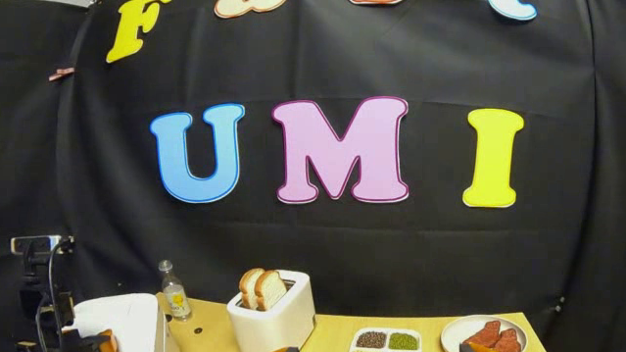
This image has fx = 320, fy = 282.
Operator: What's the camera's distance to the point at (141, 97)?
Robot: Looks like 91.2 cm.
Operator: What's the 3D distance the point at (304, 284) to the plate located at (456, 337)?
Robot: Approximately 37.1 cm.
